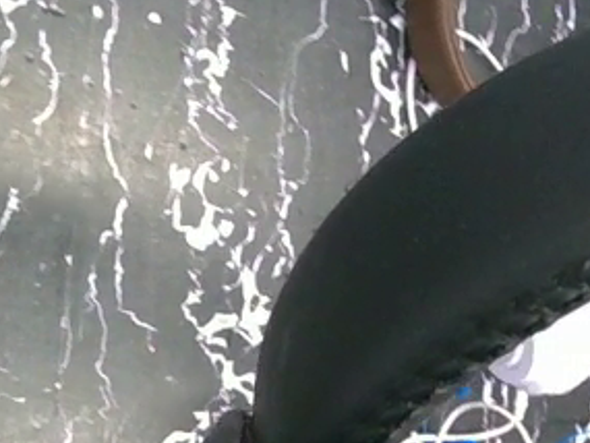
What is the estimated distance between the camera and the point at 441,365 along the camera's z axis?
8.3cm

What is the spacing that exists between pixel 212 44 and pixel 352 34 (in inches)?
3.10

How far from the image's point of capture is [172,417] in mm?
441

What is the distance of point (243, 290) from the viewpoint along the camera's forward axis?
1.494 feet

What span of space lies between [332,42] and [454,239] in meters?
0.398

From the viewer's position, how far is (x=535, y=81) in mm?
90

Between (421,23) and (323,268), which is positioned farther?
(421,23)

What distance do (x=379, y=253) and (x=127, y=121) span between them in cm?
34.9

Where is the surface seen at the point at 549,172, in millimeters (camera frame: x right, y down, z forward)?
(23, -4, 83)

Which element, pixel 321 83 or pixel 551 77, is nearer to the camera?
pixel 551 77

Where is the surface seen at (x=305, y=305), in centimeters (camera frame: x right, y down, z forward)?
(0.1, 0.9, 9.9)

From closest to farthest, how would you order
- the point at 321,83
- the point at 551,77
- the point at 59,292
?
the point at 551,77 → the point at 59,292 → the point at 321,83

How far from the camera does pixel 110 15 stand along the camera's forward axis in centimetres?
42.0

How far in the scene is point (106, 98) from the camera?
1.381 feet

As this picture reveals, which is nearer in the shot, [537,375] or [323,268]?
[323,268]

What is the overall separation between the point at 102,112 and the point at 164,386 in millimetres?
134

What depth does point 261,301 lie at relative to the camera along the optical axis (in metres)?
0.460

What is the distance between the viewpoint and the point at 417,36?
484 mm

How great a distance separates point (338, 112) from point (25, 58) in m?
0.159

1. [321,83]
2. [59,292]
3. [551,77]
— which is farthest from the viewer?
[321,83]

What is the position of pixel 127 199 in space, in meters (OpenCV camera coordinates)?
(-0.079, -0.009, 0.427)

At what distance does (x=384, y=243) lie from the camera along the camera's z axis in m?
0.092

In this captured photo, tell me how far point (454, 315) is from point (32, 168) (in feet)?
1.153
